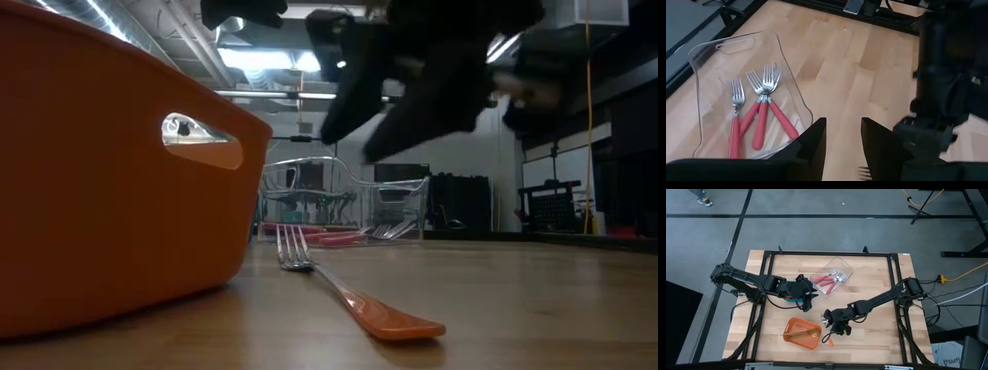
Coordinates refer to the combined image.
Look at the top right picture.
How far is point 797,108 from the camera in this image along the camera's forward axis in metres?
0.391

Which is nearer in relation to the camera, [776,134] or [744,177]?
[744,177]

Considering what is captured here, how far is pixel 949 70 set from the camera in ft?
0.657

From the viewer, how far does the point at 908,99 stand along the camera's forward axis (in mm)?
422

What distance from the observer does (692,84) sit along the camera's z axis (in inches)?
16.04

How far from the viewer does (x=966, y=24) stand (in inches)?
6.29

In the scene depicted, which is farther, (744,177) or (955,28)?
(955,28)

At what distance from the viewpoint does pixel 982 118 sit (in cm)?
20.6

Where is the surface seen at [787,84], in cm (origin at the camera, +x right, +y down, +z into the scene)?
(-9.6, -1.6, 42.6)

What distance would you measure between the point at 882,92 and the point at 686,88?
46.6 cm

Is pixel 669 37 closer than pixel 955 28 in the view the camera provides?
No

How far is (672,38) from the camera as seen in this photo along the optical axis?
1.701m

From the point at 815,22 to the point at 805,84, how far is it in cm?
25.0

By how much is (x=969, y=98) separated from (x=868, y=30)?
1.355 feet

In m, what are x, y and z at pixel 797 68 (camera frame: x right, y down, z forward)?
(-0.077, -0.057, 0.456)

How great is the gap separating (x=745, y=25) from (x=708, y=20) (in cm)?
180.4

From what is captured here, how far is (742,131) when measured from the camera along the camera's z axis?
0.344 metres
